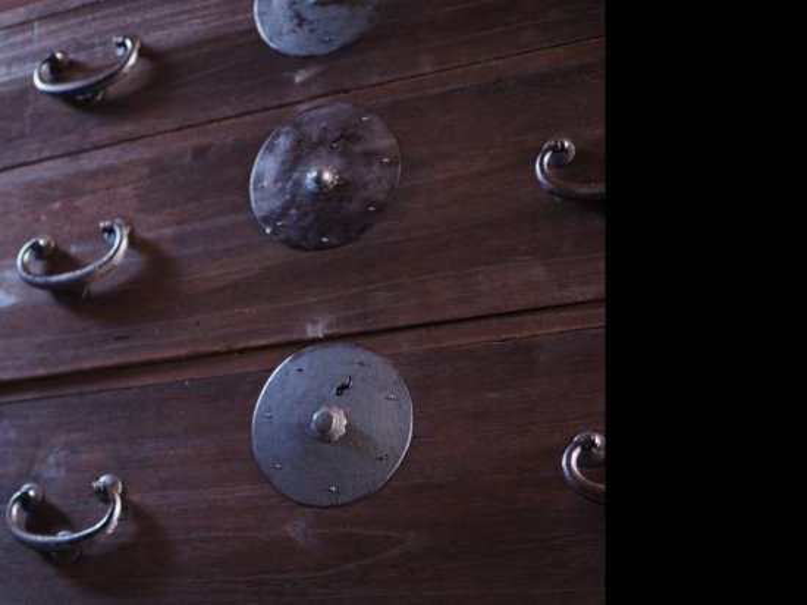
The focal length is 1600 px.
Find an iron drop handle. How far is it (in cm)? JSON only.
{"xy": [65, 538], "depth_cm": 125.4}
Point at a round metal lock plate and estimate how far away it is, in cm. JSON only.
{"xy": [332, 425], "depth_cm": 121.0}
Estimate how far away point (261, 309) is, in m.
1.293
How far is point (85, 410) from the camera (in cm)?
133.3
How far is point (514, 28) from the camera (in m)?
1.301
